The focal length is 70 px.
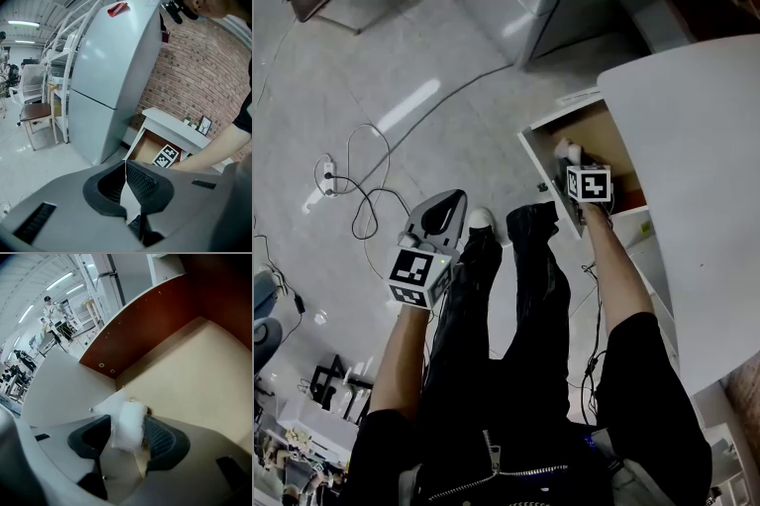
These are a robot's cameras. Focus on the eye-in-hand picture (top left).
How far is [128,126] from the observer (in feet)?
3.320

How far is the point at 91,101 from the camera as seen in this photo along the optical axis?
0.447 m

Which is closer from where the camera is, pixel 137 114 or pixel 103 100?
pixel 103 100

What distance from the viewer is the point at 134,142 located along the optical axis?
1.605ft

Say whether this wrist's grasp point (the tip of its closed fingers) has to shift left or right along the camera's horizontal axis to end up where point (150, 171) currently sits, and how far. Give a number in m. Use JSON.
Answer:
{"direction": "right", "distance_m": 0.019}

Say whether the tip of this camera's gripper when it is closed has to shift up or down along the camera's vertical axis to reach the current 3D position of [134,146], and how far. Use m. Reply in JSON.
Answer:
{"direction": "down", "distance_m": 0.083}

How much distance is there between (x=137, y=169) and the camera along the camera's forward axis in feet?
0.254

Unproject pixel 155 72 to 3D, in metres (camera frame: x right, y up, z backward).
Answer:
(0.353, 0.629, -0.732)

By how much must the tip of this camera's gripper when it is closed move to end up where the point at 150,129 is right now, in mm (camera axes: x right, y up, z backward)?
(135, 31, -299)

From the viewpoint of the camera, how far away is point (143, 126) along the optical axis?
1.404 ft

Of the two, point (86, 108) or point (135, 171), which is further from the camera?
point (86, 108)

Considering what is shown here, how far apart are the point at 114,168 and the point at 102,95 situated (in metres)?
0.415

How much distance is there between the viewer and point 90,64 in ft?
1.230

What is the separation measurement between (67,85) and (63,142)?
725mm

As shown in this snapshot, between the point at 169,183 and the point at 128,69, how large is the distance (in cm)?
42.2

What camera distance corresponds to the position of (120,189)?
0.282 feet

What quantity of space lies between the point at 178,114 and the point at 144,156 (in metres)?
0.676

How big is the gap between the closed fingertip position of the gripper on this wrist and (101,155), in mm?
556

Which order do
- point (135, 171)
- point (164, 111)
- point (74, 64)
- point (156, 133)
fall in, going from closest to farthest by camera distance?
1. point (135, 171)
2. point (156, 133)
3. point (74, 64)
4. point (164, 111)

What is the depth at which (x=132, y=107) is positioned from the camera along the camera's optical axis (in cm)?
71.2

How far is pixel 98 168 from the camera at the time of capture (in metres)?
0.077

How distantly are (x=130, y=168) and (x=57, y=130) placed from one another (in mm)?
1319

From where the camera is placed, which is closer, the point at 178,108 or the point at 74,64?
the point at 74,64

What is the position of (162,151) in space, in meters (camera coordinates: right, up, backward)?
(0.144, -0.100, -0.267)

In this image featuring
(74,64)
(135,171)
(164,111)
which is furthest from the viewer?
(164,111)

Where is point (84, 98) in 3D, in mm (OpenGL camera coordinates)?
(-295, 198, -468)

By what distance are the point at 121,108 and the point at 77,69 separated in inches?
18.84
